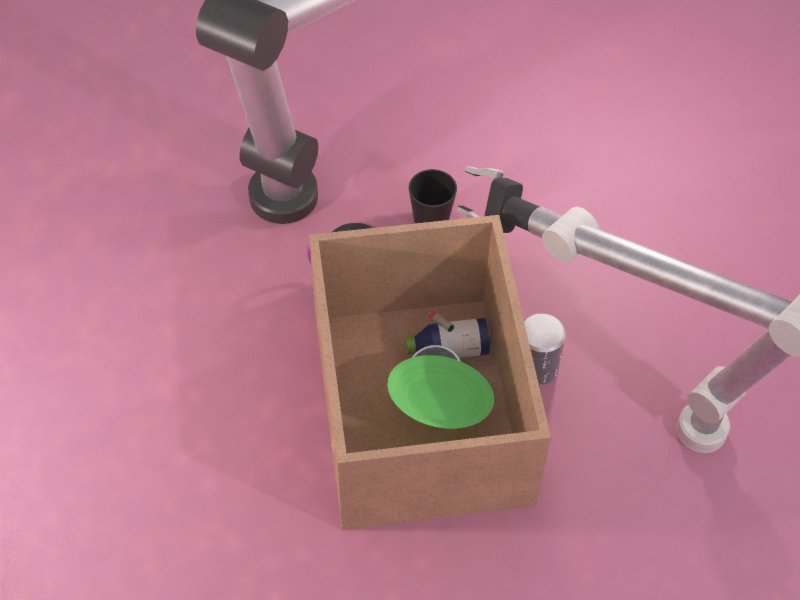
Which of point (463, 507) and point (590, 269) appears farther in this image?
point (590, 269)

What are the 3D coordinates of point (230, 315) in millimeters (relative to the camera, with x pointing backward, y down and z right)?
(-2182, 26, -286)

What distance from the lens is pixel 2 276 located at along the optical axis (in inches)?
87.55

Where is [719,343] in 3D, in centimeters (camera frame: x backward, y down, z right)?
(-215.9, 7.3, 53.4)

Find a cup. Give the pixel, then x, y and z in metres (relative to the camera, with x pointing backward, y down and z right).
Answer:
(432, 195), at (-2.282, -0.185, 0.057)

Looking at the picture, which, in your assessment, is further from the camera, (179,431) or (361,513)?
(179,431)

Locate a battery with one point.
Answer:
(441, 321)

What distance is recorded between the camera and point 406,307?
7.165 ft

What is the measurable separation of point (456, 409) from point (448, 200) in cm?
43.8

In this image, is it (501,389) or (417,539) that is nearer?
(417,539)

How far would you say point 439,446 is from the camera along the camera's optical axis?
5.893 ft

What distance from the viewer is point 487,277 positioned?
83.81 inches

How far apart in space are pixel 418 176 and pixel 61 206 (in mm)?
644

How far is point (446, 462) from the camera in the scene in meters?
1.82

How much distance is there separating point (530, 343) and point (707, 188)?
0.55 metres

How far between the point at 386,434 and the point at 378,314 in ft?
0.76

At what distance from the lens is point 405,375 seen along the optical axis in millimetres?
2026

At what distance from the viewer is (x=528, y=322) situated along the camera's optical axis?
2048 mm

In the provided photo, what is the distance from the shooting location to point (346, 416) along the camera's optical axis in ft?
6.79
